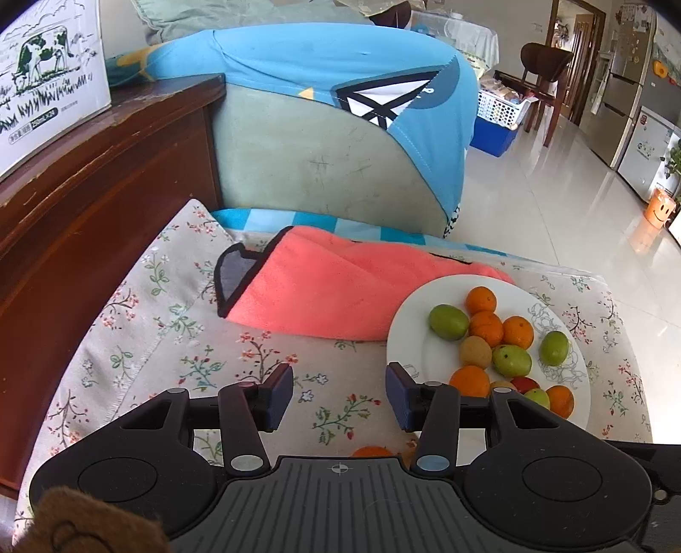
The white plate at [404, 315] is at a depth of 26.8 centimetres.
Along the camera's viewing axis, the pink folded cloth at [332, 289] is 27.4 centimetres out.
The z-distance from the camera to the red fruit at [525, 384] is 22.0 centimetres.
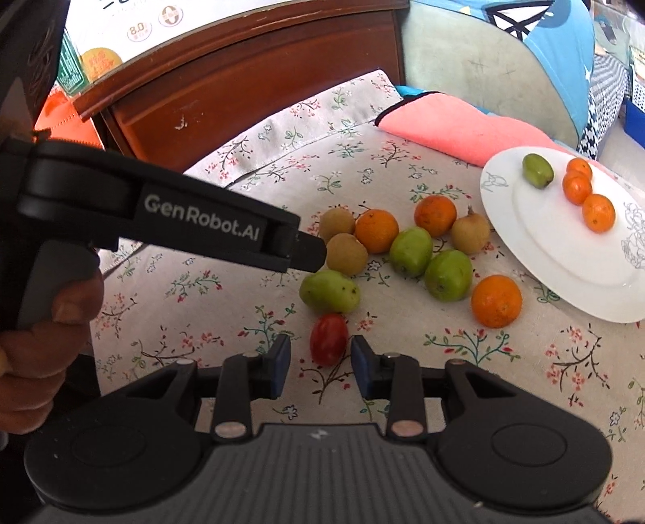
The red tomato at [328, 339] is at a depth of 16.2 centimetres.
Along the camera's viewing axis, the plate at [524, 242] is 17.7 centimetres out.
The z-distance from the camera to the spot at pixel [433, 298] is 18.1 centimetres.
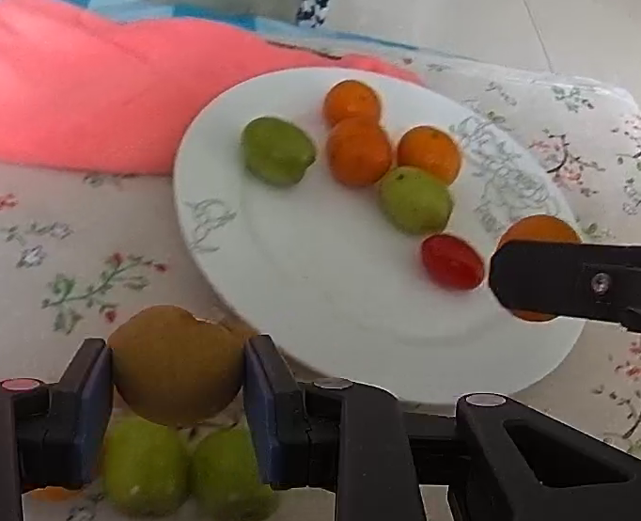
The smooth white plate at [277, 289] is at a depth of 27.8 centimetres.
Along the camera's viewing axis, the spot at pixel [444, 6] is 126.1 centimetres out.
The z-distance from the camera to the spot at pixel [80, 95] is 31.0 centimetres.
